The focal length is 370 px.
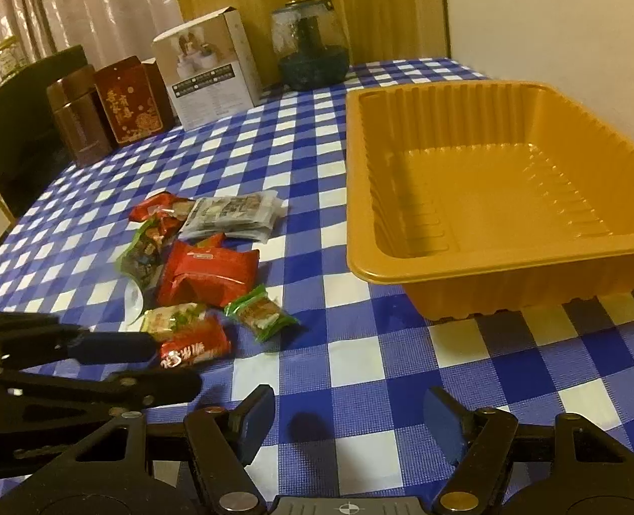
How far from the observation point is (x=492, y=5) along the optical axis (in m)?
0.447

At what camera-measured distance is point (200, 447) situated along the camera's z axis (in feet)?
0.236

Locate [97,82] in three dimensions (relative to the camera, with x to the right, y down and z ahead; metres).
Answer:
(-0.409, -0.336, 0.561)

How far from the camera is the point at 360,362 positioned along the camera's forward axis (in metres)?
0.189

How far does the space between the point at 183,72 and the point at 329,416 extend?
590 millimetres

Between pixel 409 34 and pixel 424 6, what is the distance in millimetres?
73

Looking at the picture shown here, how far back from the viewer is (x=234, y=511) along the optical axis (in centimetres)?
5.1

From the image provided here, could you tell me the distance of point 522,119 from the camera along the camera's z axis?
0.327m

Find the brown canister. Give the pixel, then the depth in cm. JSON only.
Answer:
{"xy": [76, 115], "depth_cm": 58.1}

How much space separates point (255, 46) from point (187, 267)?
589 millimetres

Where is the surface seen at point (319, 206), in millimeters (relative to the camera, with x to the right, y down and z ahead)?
(2, -43, 317)

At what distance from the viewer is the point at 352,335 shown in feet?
0.670

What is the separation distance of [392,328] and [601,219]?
189 mm

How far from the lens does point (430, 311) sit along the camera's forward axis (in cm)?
19.0

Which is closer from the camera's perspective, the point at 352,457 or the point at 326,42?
the point at 352,457

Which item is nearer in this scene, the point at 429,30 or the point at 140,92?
the point at 140,92

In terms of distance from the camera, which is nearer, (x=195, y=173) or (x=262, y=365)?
(x=262, y=365)

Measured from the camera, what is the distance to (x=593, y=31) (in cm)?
26.2
